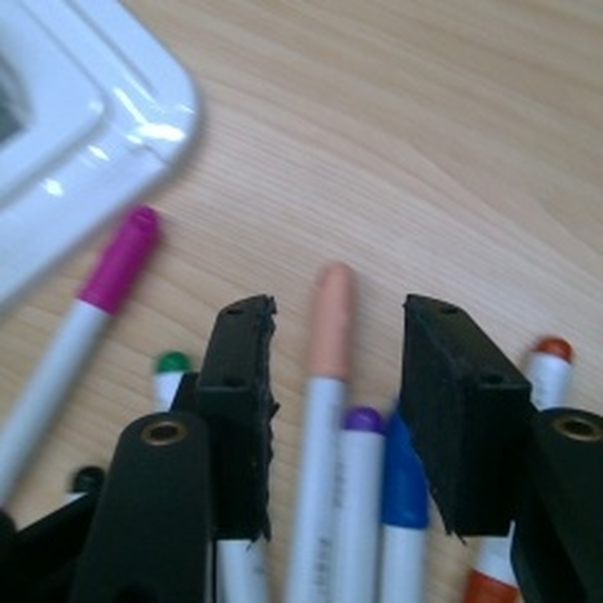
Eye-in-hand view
If the peach-capped marker @ (315, 493) and the magenta-capped marker @ (104, 292) were swept rightward together in the camera's view, which of the magenta-capped marker @ (104, 292) or the peach-capped marker @ (315, 493) would be at the back, liable to be bumped from behind?
the magenta-capped marker

After a 180-degree roll of the camera about its lens axis, is the peach-capped marker @ (315, 493) pictured to the left or right of the magenta-capped marker @ (104, 292)?
left

